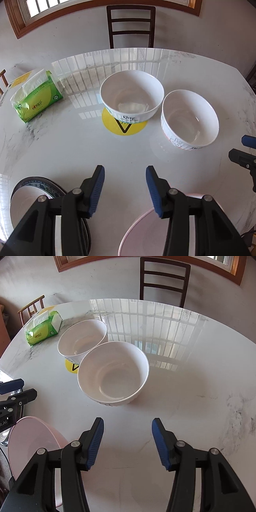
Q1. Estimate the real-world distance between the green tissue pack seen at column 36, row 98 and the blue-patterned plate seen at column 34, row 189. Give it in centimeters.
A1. 20.6

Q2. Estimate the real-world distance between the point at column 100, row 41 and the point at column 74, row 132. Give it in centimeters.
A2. 91.7

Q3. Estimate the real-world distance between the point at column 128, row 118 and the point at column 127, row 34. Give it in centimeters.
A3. 95.1

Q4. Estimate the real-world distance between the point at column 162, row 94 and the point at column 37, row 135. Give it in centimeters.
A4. 29.4

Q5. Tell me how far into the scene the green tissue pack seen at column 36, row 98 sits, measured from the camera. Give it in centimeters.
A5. 22.6

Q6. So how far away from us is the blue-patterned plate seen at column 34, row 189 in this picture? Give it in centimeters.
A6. 14.3

